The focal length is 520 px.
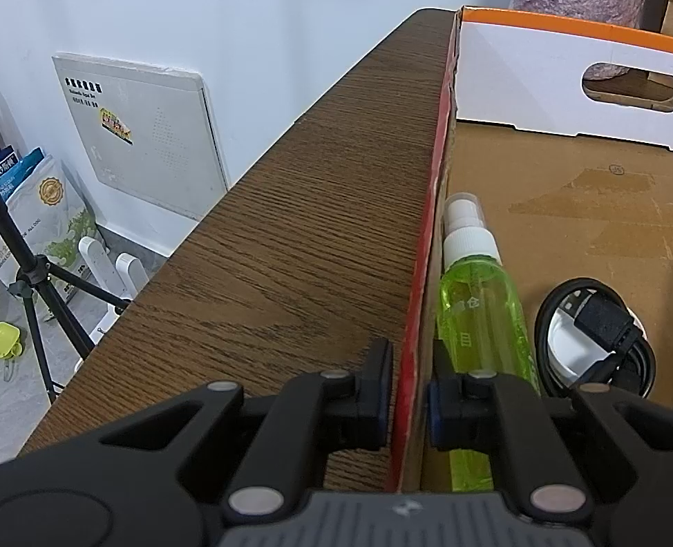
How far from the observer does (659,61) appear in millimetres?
237

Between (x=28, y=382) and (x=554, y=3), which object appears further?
(x=28, y=382)

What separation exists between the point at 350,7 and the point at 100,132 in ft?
2.114

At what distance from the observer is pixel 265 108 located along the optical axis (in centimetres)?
68.0

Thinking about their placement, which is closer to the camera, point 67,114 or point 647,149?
point 647,149

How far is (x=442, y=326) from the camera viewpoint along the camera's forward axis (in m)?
0.182

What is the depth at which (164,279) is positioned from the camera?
240 millimetres

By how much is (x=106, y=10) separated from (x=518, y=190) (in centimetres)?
74.0

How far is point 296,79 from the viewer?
2.025ft

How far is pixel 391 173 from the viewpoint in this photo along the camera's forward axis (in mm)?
276

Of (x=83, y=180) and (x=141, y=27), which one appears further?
(x=83, y=180)

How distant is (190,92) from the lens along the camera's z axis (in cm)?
71.9

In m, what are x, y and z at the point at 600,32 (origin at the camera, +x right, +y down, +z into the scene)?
(0.145, -0.134, 0.238)

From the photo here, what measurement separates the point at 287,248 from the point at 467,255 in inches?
3.50

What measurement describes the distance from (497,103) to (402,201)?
88 millimetres

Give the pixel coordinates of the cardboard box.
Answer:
(412, 315)

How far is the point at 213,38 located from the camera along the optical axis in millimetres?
632

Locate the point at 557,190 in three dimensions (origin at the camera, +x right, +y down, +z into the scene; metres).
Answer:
(0.116, -0.043, 0.252)
